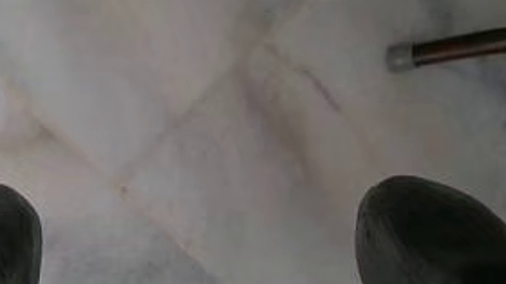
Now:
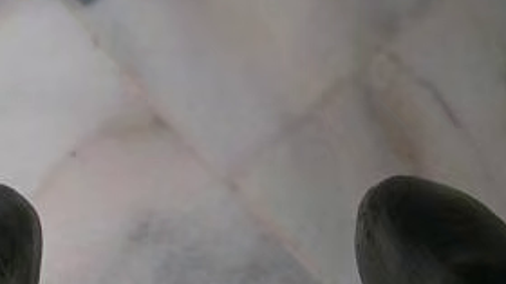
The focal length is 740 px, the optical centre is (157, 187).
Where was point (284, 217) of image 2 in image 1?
[174, 214]
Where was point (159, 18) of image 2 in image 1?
[39, 32]
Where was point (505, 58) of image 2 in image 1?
[379, 39]
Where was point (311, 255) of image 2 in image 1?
[204, 249]
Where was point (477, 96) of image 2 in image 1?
[355, 79]
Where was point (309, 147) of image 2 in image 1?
[194, 143]
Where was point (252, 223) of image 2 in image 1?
[143, 222]
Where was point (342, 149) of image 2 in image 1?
[226, 142]
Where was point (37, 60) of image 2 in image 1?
out of view
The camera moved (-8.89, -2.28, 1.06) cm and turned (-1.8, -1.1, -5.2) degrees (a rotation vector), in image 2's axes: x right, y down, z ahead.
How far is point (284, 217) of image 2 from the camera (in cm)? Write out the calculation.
Match in image 1: (174, 214)
Lens distortion: small
Corrected for the turn = (174, 214) rotated by (1.8, 1.1, 5.2) degrees = (187, 193)
Disparity in x = 187 − 284 = -97 px
Pixels from centre = 187 − 157 = 30 px
Depth = (focal length × move right − pixels from centre × move ahead) / disparity = (740 × (-8.89) − 30 × 1.06) / (-97) = (-6578.6 − 31.8) / (-97) = -6610.4 / (-97) = 68.1 cm
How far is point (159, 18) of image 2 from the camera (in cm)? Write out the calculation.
Match in image 1: (39, 32)
Lens distortion: small
Corrected for the turn = (39, 32) rotated by (1.8, 1.1, 5.2) degrees = (68, -1)
Disparity in x = 68 − 159 = -91 px
Pixels from centre = 68 − 157 = -89 px
Depth = (focal length × move right − pixels from centre × move ahead) / disparity = (740 × (-8.89) − (-89) × 1.06) / (-91) = (-6578.6 − (-94.34)) / (-91) = -6484.26 / (-91) = 71.3 cm
